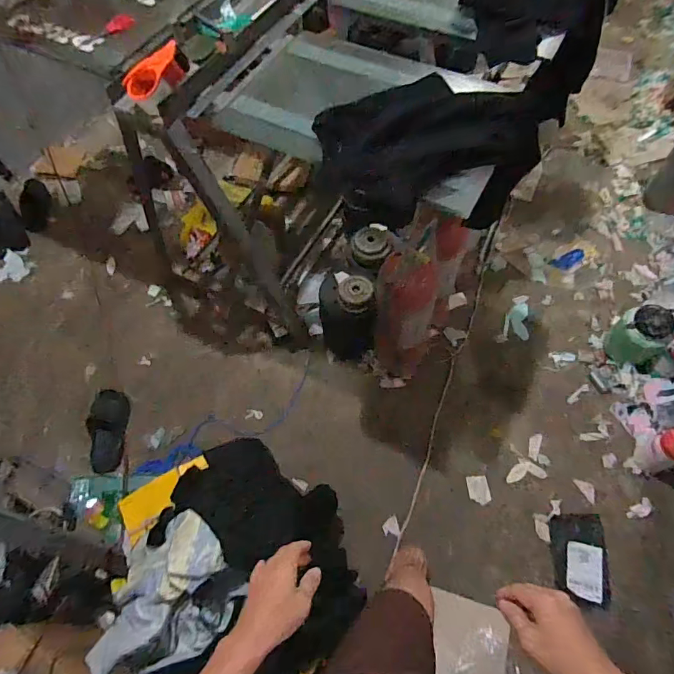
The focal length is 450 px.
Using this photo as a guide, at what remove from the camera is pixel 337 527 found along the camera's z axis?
49.70 inches

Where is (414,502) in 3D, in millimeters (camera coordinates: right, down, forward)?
(245, 520, 1413)

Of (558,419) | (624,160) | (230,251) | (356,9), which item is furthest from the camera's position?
(624,160)

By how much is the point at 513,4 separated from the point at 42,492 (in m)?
2.101

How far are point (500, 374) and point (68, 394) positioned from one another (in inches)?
62.05

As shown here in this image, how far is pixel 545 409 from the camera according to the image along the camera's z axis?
153.4cm

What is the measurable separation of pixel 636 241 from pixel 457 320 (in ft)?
2.742

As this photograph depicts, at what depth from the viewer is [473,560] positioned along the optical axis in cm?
133.6

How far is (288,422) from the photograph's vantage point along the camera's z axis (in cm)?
155.4

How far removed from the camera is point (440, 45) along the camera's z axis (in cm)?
129.7

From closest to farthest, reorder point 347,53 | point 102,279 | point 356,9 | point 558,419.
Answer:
point 347,53
point 356,9
point 558,419
point 102,279

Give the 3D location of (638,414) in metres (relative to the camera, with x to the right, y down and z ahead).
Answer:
(1.004, 0.256, 1.494)

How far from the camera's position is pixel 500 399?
1544 mm

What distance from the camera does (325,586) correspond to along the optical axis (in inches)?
46.99

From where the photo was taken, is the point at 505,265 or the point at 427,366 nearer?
the point at 427,366

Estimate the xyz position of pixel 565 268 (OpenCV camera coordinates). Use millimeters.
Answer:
(931, -278, 1828)

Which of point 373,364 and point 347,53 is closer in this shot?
point 347,53

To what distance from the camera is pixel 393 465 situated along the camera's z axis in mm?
1462

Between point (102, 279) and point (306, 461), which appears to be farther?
point (102, 279)

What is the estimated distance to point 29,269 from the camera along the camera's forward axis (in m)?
2.052

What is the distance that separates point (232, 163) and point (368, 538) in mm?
1759

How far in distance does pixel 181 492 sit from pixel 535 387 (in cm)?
119.5

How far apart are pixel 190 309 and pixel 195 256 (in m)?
0.244
